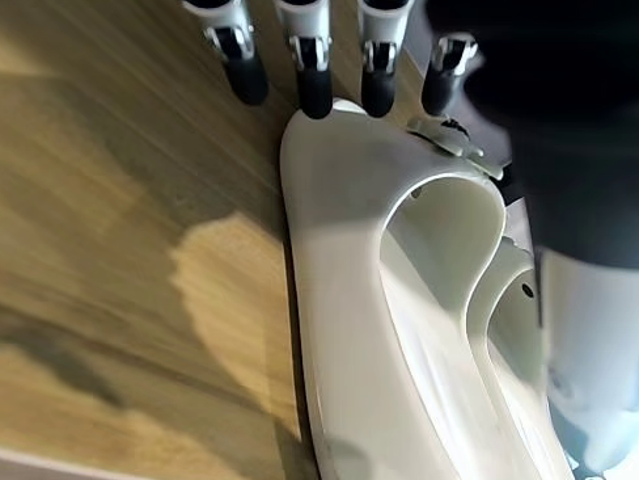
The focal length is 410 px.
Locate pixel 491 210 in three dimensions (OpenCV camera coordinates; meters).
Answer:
(0.080, -0.014, 0.183)

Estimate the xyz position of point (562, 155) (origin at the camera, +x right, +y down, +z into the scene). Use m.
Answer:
(0.035, -0.012, 0.056)

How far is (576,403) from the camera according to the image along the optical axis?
0.086m

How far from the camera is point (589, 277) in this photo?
0.065 metres

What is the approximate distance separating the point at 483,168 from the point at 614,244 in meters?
0.118

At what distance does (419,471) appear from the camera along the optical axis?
0.090 m

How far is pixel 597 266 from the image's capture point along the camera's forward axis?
0.063 m

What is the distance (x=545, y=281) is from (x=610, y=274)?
1.2cm

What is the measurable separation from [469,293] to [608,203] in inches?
5.36

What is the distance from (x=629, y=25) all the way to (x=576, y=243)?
1.26 inches

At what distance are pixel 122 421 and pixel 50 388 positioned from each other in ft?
0.041

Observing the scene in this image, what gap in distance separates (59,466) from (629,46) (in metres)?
0.093

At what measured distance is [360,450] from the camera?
0.096 m

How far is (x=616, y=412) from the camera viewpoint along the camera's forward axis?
0.273ft

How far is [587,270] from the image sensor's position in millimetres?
65

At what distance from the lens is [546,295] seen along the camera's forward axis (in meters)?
0.076

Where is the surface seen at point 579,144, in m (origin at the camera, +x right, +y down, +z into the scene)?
(0.036, -0.013, 0.054)

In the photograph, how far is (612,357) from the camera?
74mm
